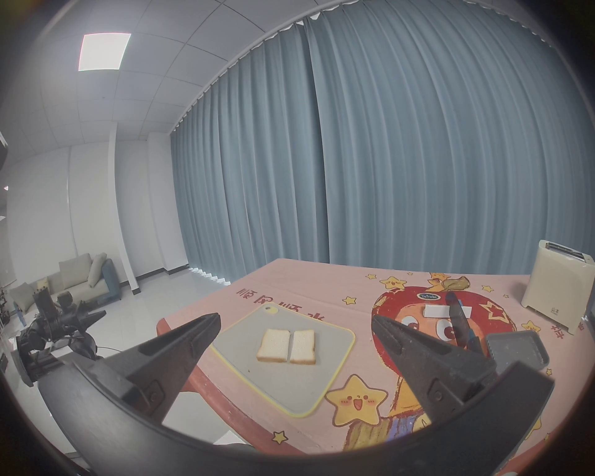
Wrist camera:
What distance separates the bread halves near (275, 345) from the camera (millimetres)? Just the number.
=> 268
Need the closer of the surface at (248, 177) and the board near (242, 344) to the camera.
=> board near (242, 344)
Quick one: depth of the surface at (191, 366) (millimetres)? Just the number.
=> 58
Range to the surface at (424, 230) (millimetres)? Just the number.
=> 826
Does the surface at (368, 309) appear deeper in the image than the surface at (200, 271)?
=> Nope.
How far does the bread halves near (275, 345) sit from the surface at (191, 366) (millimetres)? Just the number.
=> 252
